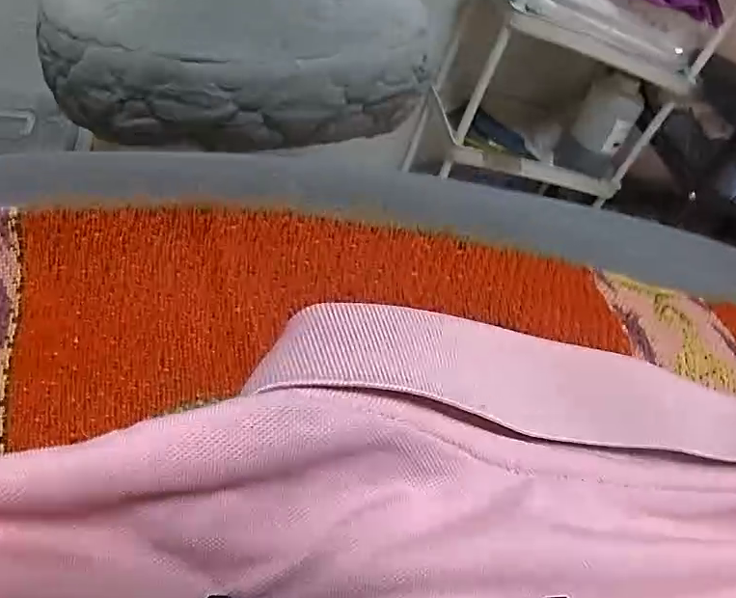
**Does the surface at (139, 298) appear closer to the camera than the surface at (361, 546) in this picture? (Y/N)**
N.

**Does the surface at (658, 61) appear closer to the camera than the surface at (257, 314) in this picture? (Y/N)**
N.

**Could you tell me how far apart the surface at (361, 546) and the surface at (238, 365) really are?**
5.4 centimetres.

